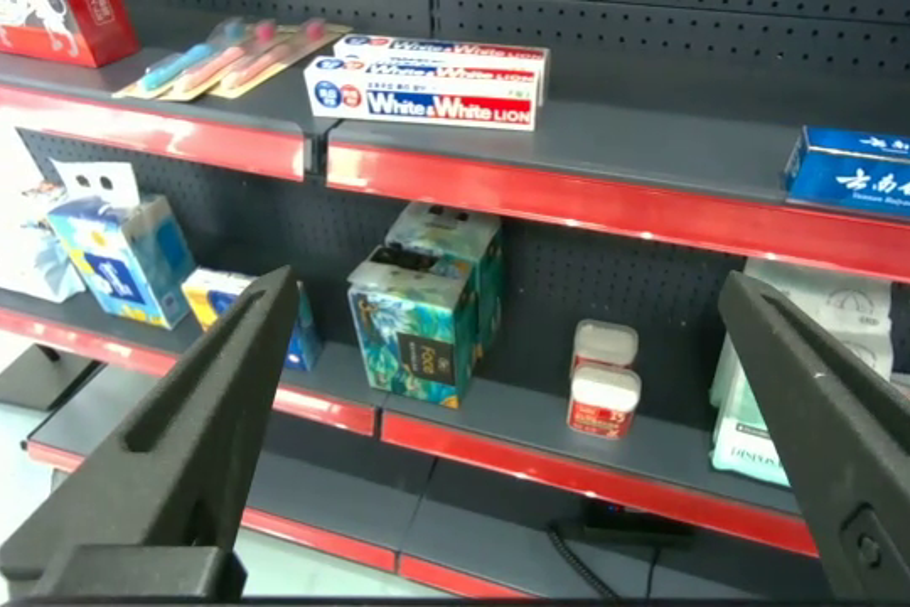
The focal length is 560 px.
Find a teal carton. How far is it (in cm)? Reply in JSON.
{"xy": [113, 225], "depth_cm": 70.7}
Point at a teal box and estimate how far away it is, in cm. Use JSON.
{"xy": [410, 292], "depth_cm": 62.6}
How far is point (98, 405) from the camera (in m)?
1.096
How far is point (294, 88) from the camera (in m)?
0.548
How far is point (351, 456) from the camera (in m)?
1.039
